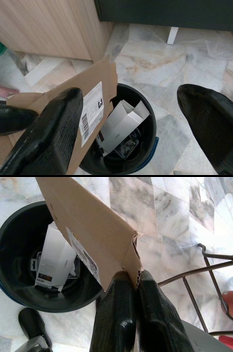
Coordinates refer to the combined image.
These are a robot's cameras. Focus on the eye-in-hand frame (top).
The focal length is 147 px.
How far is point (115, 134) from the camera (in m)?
0.56
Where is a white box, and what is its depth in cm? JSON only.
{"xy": [122, 124], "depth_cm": 52.6}
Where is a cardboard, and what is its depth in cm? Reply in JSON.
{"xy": [98, 78], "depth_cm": 29.9}
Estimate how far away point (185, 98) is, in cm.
8.9
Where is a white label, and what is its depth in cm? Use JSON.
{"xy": [91, 111], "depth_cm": 29.0}
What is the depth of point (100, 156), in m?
0.63
